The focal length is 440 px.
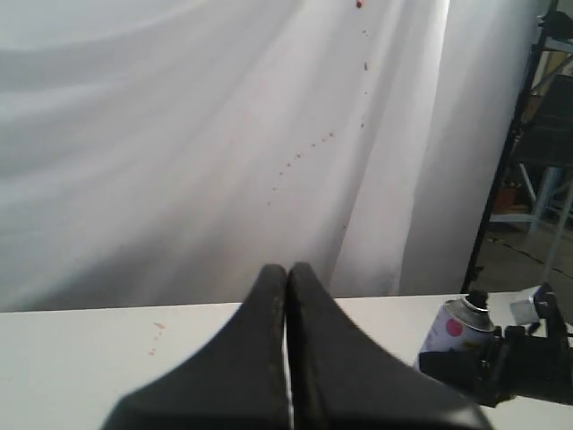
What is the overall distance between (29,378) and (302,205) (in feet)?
2.023

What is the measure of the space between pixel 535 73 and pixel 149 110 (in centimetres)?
89.2

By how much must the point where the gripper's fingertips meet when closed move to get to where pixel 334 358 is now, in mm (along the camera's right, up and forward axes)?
(6, 5, -48)

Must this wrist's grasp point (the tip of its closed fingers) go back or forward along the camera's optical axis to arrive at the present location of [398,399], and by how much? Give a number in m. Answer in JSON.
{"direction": "back", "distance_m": 0.063}

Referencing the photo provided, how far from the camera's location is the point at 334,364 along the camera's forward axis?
69 mm

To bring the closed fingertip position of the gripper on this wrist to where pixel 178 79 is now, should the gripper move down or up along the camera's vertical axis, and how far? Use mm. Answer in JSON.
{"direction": "up", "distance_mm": 251}

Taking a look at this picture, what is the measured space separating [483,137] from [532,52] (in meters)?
0.220

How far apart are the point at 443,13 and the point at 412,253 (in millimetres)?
585

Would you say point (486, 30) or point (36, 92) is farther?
point (486, 30)

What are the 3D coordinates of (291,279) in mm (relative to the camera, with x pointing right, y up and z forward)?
(2, -20, 105)

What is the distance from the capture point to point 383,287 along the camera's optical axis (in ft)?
3.484

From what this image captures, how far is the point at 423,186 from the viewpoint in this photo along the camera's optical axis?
3.630 ft

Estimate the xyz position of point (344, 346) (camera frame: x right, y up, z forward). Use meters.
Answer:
(0.010, -0.026, 0.076)

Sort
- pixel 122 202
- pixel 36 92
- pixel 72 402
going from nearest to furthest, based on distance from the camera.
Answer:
pixel 72 402
pixel 36 92
pixel 122 202

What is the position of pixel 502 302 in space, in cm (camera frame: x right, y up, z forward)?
(48.6, -23.9, 99.3)

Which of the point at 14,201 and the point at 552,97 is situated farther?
the point at 552,97

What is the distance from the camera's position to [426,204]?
113.1cm

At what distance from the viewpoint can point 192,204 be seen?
3.025ft

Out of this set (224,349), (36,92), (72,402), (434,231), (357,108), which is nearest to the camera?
(224,349)

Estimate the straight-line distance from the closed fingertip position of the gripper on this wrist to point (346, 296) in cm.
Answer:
98.1

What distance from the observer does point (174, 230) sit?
922 mm

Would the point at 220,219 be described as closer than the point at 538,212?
Yes

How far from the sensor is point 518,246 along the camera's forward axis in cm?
353.8

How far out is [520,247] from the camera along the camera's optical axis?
3.521 meters

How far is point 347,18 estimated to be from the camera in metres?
0.915

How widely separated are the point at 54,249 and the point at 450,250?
97.6 cm

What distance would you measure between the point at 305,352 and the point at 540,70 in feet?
4.202
